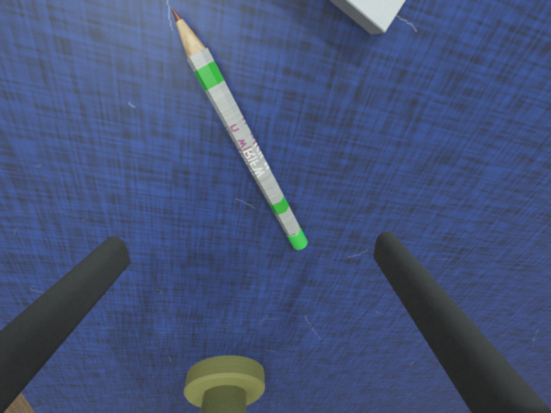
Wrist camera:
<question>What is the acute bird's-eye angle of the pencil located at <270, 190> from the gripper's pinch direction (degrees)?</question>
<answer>66</answer>
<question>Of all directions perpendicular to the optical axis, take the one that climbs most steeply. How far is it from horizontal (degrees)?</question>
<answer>33</answer>
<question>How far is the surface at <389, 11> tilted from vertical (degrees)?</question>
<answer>90</answer>
